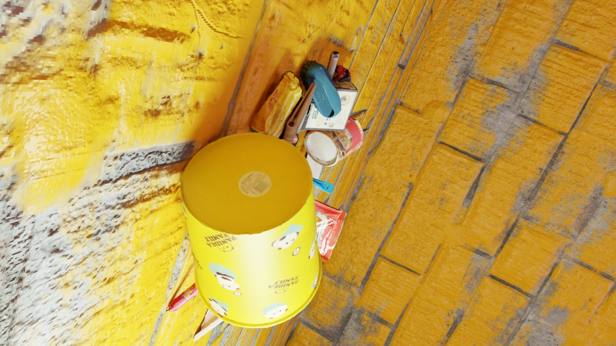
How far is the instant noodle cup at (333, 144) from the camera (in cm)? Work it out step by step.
Edges: (307, 153), (363, 132)
Physical size across the line of sight ≈ 15.9 cm
Size in pixels = √((363 - 307)² + (153 - 132)²) = 60 px
Focal length ≈ 440 px
Distance = focal length · physical size / size in pixels = 440 · 15.9 / 60 = 116.6 cm
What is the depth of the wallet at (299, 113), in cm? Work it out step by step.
Edges: (311, 83), (289, 142)
Physical size across the line of sight ≈ 12.7 cm
Size in pixels = √((311 - 289)² + (142 - 83)²) = 63 px
Distance = focal length · physical size / size in pixels = 440 · 12.7 / 63 = 88.7 cm
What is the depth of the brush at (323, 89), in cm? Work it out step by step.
Edges: (307, 61), (335, 115)
Physical size across the line of sight ≈ 12.8 cm
Size in pixels = √((335 - 307)² + (115 - 61)²) = 61 px
Distance = focal length · physical size / size in pixels = 440 · 12.8 / 61 = 92.3 cm
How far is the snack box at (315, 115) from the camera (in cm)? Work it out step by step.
Edges: (299, 130), (356, 87)
Physical size across the line of sight ≈ 16.3 cm
Size in pixels = √((356 - 299)² + (130 - 87)²) = 71 px
Distance = focal length · physical size / size in pixels = 440 · 16.3 / 71 = 101.0 cm
